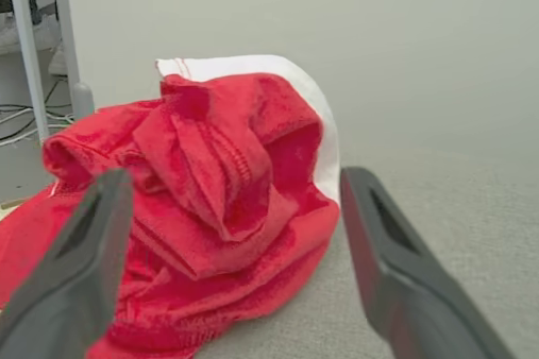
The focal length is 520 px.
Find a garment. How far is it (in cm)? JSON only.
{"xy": [226, 146], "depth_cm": 23.6}
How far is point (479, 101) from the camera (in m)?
0.768
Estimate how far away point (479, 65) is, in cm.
74.6
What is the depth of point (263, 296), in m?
0.278
